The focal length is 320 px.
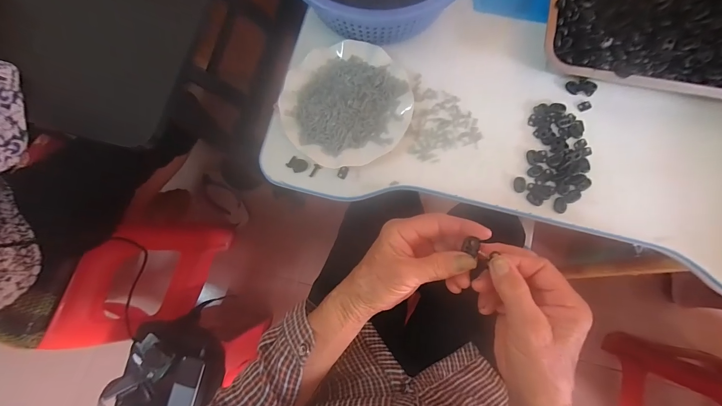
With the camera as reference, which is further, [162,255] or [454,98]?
[162,255]

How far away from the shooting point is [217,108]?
2.139ft

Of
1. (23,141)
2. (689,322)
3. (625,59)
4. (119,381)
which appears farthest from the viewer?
(689,322)

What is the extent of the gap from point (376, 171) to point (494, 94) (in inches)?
8.28

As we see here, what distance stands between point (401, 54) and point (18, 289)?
71.4 centimetres

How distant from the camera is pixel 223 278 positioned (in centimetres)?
109.4

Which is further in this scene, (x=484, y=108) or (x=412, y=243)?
(x=484, y=108)

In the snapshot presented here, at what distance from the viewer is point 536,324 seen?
241 millimetres

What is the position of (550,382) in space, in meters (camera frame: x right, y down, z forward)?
(0.143, 0.136, 0.238)

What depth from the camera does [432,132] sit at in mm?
457

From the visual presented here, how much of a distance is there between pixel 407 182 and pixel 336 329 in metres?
0.224

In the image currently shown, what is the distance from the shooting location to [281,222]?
1.089m

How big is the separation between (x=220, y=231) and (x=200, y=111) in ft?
1.610

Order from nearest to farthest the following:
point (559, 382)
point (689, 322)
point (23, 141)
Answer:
point (559, 382)
point (23, 141)
point (689, 322)

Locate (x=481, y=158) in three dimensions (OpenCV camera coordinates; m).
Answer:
(0.172, -0.064, 0.449)

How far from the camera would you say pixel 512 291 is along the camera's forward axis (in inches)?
10.02

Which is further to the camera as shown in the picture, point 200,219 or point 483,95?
point 200,219

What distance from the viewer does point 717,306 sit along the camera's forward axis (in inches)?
34.02

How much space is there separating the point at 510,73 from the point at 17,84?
643mm

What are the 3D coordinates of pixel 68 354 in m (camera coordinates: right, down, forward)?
(-1.231, 0.637, 1.328)

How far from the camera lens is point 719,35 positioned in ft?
1.363

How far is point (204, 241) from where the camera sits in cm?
93.8

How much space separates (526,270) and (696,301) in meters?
1.061
